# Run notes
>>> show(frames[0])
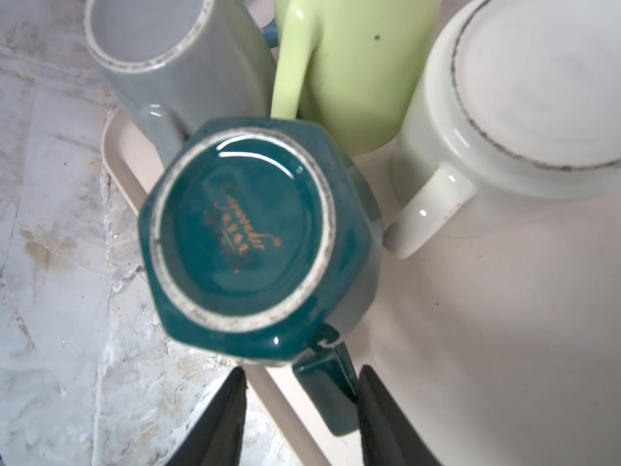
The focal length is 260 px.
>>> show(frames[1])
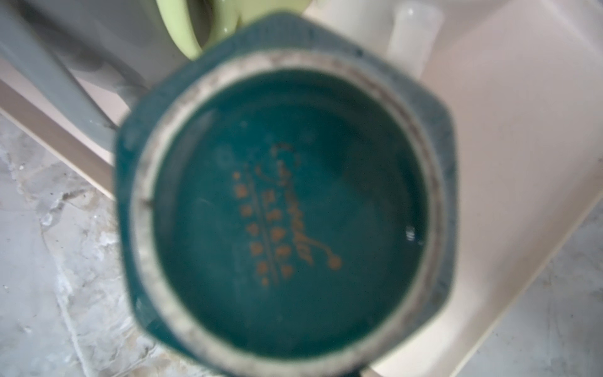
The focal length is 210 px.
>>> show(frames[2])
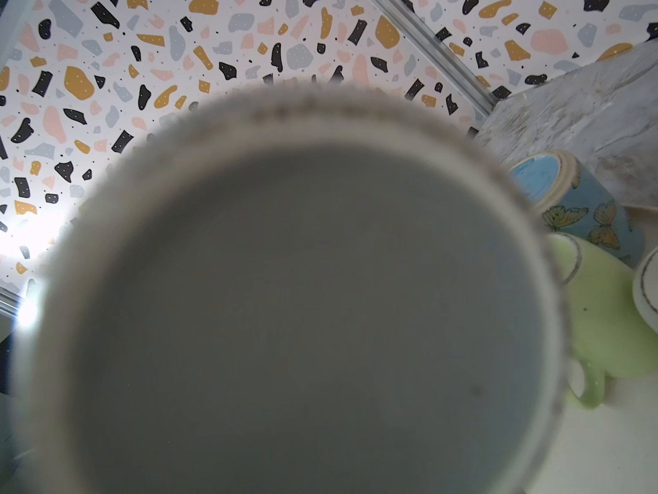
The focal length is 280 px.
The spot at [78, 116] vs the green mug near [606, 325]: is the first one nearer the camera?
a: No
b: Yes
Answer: a
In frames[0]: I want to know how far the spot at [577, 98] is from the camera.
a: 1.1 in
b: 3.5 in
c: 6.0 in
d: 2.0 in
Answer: b
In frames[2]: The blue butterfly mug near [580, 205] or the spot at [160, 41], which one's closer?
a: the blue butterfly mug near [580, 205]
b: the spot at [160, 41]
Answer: a
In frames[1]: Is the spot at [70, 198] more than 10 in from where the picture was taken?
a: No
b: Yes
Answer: a
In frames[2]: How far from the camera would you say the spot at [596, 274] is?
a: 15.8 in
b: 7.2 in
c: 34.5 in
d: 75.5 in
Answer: b
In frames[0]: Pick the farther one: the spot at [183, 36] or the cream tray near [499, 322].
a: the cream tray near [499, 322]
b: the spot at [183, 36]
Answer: a
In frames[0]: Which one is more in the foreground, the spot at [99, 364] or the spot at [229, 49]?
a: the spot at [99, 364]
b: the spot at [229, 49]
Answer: b
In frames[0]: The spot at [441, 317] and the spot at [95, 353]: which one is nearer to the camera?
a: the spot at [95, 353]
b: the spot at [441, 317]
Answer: b
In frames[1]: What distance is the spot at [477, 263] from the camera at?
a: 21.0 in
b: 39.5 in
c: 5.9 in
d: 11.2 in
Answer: c
